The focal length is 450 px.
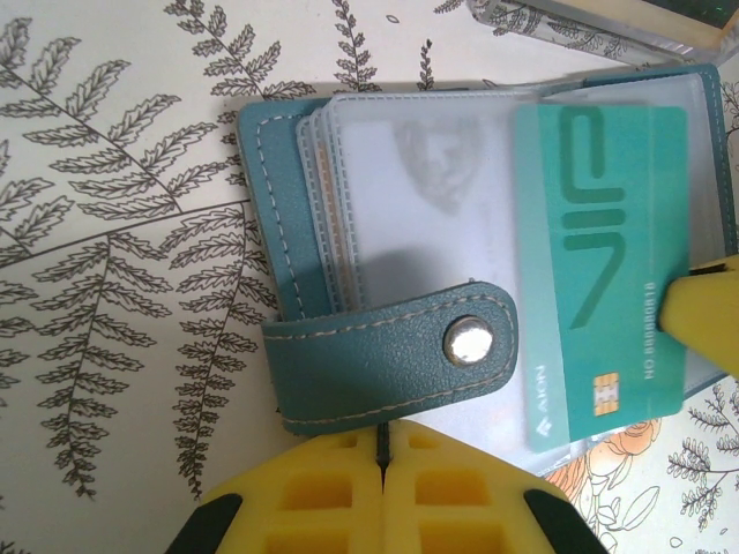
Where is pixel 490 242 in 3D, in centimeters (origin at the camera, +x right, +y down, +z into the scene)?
(2.7, -0.8, 10.3)

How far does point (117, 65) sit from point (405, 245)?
0.208 feet

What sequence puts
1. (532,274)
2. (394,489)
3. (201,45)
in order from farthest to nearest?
(532,274)
(201,45)
(394,489)

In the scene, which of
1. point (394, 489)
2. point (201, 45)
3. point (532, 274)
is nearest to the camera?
point (394, 489)

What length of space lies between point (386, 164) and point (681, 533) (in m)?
0.162

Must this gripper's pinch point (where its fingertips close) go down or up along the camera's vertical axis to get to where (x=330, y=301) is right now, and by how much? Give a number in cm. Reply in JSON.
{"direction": "up", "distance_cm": 3.0}

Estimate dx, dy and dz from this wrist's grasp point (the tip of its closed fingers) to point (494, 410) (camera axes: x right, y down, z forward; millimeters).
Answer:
(27, -3, 11)

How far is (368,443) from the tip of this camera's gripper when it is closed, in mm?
17

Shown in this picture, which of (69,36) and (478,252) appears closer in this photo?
(69,36)

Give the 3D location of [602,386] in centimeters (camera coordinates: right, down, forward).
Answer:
(6.0, 2.9, 11.8)

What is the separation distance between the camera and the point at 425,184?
0.096 m

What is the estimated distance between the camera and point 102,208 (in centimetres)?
7.9

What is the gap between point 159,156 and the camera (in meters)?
0.083

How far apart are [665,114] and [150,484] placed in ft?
0.484

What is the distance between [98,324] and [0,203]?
25 millimetres

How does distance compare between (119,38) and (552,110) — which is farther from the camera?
(552,110)

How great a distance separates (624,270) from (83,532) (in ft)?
0.430

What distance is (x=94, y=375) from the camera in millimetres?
78

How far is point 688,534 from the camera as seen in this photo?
15.4 centimetres

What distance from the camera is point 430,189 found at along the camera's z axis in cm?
9.6

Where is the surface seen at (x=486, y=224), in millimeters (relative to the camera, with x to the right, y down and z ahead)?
(26, -12, 102)

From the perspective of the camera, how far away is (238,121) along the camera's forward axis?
0.084 m

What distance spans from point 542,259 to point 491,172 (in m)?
0.025

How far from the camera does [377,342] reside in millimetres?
77

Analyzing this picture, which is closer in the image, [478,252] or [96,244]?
[96,244]

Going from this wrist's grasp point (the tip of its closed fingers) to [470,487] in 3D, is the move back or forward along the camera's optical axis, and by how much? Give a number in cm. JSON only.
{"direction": "back", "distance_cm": 2.4}

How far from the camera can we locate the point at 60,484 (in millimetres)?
75
